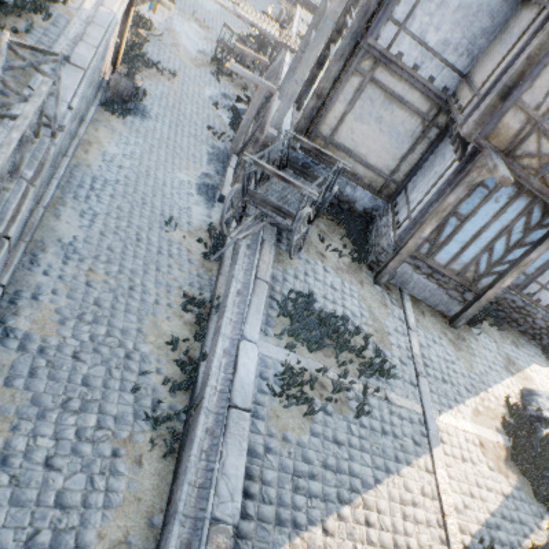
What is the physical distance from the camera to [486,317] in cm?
1308

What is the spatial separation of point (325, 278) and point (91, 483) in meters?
6.23

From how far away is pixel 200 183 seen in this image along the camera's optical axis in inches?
629

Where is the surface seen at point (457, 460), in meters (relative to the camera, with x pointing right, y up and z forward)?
(3.64, -3.70, 7.98)

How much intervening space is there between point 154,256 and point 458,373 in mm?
7861

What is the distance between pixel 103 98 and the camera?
58.1 feet

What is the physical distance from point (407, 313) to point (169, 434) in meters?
6.55

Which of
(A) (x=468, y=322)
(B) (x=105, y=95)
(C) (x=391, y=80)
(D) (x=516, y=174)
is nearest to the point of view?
(D) (x=516, y=174)

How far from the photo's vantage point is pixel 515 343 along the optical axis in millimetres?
12810

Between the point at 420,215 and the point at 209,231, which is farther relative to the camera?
the point at 209,231

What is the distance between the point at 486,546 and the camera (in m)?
6.79

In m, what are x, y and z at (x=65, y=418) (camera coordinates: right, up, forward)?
(-2.91, -2.09, 6.56)

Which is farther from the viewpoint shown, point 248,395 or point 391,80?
point 391,80

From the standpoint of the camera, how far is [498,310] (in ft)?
43.2

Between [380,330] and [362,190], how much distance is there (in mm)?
4467

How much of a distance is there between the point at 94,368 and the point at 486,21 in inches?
420

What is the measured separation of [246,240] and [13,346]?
4599 mm

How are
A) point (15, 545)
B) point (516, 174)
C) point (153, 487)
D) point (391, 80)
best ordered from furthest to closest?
1. point (391, 80)
2. point (516, 174)
3. point (153, 487)
4. point (15, 545)

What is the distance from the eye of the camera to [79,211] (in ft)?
36.7

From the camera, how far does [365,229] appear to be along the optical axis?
12.9 m

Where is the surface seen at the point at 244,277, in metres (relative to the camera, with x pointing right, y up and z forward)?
(-0.54, -0.10, 8.91)

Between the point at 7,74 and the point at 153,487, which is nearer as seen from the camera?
the point at 153,487

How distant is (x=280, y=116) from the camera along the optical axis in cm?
1182
